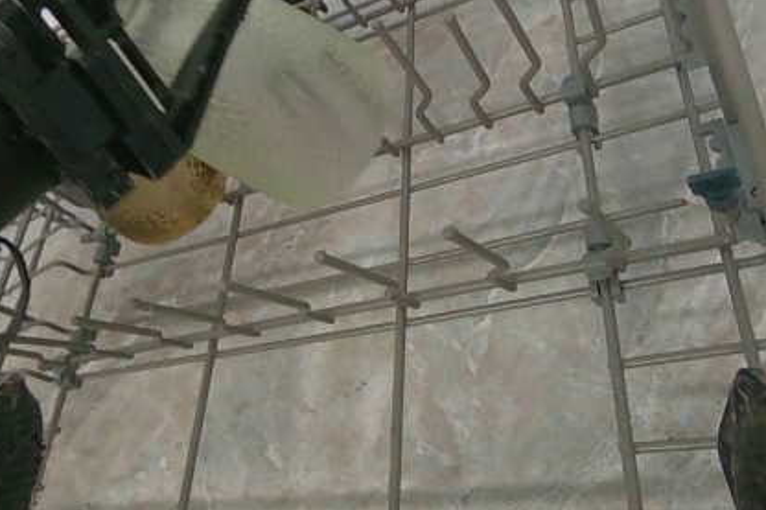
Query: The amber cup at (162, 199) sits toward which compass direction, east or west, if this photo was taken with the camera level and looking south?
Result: east
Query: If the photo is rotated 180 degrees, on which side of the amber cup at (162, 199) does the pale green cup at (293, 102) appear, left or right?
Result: left
